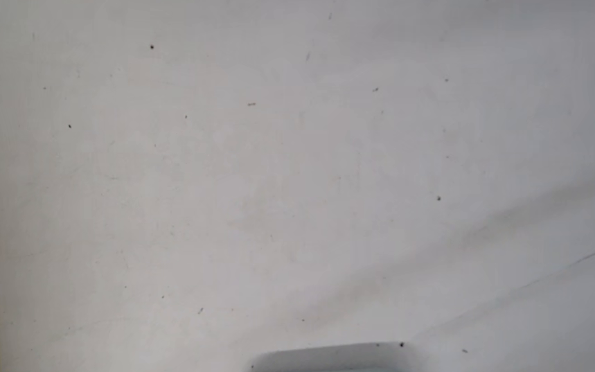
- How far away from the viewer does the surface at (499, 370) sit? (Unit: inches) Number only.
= 8.4
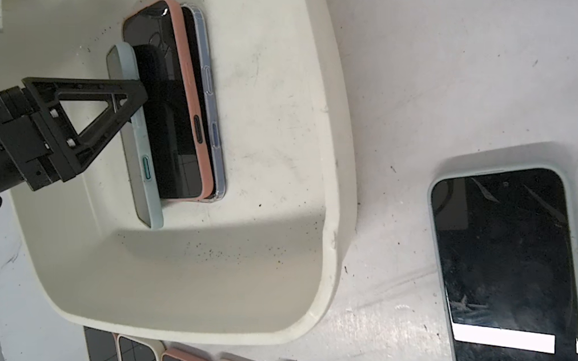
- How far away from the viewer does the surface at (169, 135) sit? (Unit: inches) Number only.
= 13.2
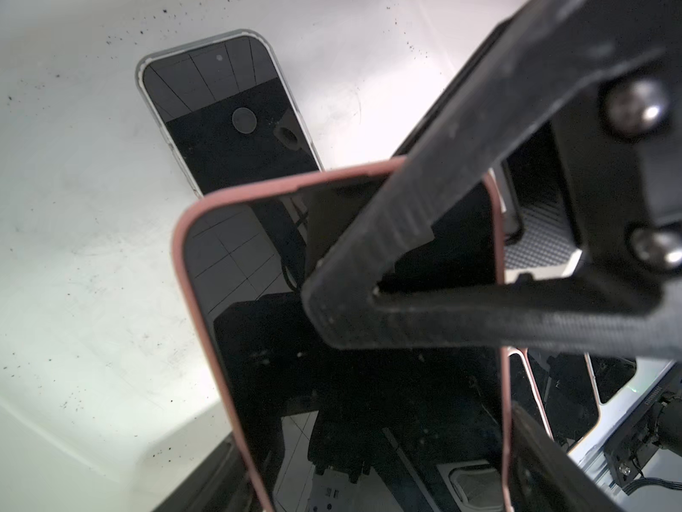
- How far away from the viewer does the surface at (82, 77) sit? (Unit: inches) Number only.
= 6.8
